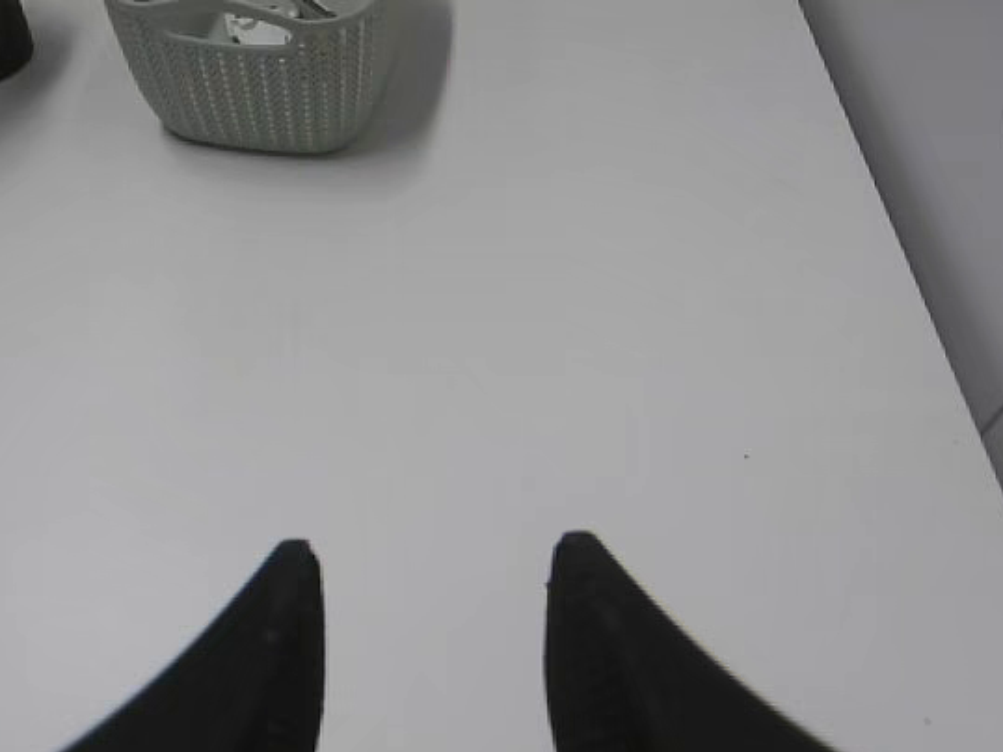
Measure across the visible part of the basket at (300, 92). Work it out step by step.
Physical size ≈ 13.4 cm
Opposite edges: (134, 77), (386, 77)
Size in pixels = 386 − 134 = 252 px
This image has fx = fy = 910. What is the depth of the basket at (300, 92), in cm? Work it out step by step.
Distance from the camera = focal length × physical size ÷ size in pixels = 910 × 13.4 ÷ 252 = 48.4 cm
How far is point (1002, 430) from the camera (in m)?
0.43
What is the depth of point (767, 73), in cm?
59.7
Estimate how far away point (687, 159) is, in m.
0.54
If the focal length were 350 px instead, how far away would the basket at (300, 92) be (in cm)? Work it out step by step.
Distance from the camera = focal length × physical size ÷ size in pixels = 350 × 13.4 ÷ 252 = 18.6 cm
